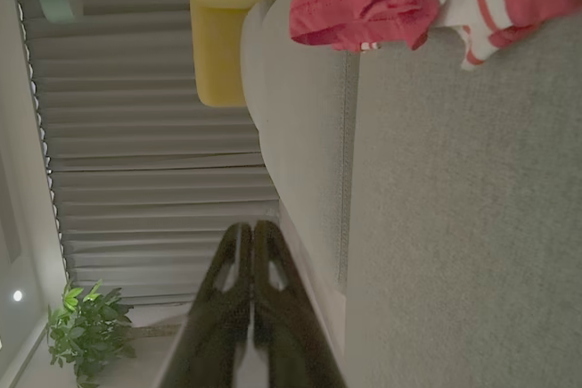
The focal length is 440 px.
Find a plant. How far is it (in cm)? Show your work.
Pixel: (87, 328)
Opposite edges: (51, 362), (124, 304)
Apparent size = sqrt((124 - 51)^2 + (362 - 304)^2) = 93 px
True size ≈ 73.4 cm
Distance from the camera = focal length * true size / apparent size = 440 * 73.4 / 93 = 347.3 cm
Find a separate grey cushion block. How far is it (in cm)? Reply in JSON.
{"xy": [301, 78], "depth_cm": 68.6}
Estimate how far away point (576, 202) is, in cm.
13.6
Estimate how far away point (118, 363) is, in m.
3.477
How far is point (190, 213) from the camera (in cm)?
393.3
